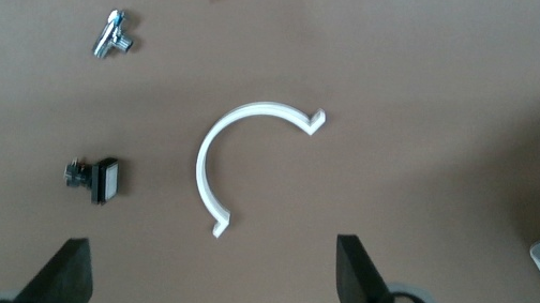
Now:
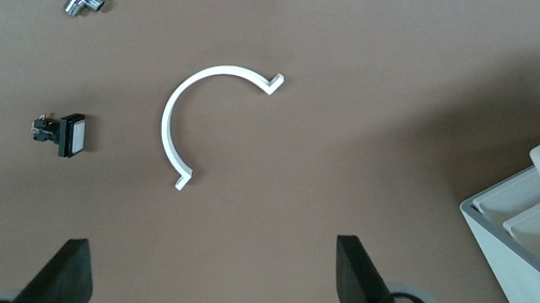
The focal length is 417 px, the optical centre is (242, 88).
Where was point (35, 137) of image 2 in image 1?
[68, 184]
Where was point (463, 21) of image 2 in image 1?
[527, 46]
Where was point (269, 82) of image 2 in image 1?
[309, 121]
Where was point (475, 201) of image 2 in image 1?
out of view
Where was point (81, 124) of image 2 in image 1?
[114, 169]
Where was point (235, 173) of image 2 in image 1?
[275, 217]
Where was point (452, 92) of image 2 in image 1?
[516, 125]
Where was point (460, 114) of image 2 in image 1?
[526, 148]
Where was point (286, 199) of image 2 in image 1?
[332, 244]
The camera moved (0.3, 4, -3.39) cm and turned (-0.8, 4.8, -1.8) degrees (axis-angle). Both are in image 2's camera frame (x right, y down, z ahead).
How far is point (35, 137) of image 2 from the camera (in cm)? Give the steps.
Match in image 1: (68, 184)
Lens distortion: small
With the camera's turn undone = (68, 184) rotated by (0.8, -4.8, 1.8) degrees = (23, 175)
Shift in y = 175 − 137 = 38 px
Pixels from centre = 175 − 88 = 87 px
Depth = (focal length × move down − pixels from centre × move ahead) ÷ shift = (417 × 4 − 87 × (-3.39)) ÷ 38 = (1668 − (-294.93)) ÷ 38 = 1962.93 ÷ 38 = 51.7 cm
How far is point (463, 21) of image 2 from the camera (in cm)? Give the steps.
Match in image 1: (527, 46)
Lens distortion: small
With the camera's turn undone = (527, 46) rotated by (0.8, -4.8, 1.8) degrees = (480, 50)
Shift in y = 50 − 21 = 29 px
Pixels from centre = 50 − 88 = -38 px
Depth = (focal length × move down − pixels from centre × move ahead) ÷ shift = (417 × 4 − (-38) × (-3.39)) ÷ 29 = (1668 − 128.82) ÷ 29 = 1539.18 ÷ 29 = 53.1 cm
